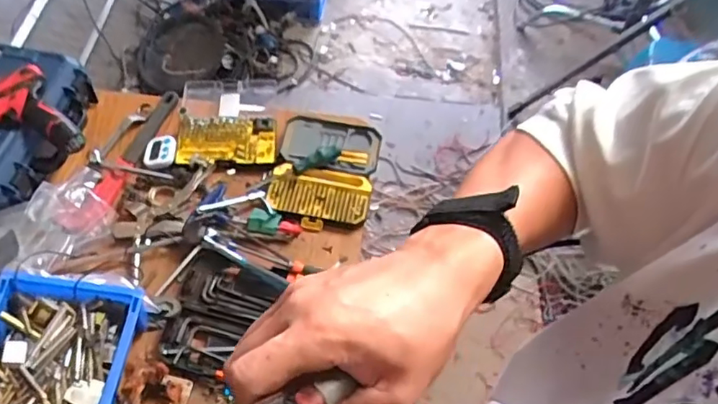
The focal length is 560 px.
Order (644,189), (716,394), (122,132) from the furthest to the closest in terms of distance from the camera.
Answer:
(122,132)
(644,189)
(716,394)

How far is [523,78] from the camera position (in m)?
2.578

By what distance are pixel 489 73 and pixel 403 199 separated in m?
0.945

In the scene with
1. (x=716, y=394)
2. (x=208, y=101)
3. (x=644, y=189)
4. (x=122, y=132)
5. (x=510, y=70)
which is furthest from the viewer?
(x=510, y=70)

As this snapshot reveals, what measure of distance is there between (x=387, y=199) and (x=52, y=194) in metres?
1.286

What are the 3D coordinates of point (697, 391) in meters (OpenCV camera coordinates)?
(0.147, 0.084, 0.257)

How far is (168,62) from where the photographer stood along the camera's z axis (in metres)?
2.259

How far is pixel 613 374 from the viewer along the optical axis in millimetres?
350

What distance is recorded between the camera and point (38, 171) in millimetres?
964

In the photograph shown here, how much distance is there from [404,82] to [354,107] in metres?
0.250

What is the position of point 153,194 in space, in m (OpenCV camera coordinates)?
(-0.384, -0.014, 0.998)

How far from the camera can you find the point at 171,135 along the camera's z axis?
41.98 inches

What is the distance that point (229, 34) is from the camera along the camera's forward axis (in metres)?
2.380

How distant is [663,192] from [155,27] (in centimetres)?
248.4

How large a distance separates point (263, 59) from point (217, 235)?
161.5cm

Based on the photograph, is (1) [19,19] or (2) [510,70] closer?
(1) [19,19]

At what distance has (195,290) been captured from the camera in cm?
87.6

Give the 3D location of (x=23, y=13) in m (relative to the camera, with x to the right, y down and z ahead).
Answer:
(-1.204, -0.676, 1.928)

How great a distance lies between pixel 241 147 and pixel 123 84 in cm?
139.6

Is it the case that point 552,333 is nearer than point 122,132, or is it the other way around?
point 552,333

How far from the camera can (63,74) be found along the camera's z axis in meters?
1.038

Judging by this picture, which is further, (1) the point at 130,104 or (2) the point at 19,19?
(2) the point at 19,19

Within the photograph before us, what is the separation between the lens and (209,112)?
1.220 metres
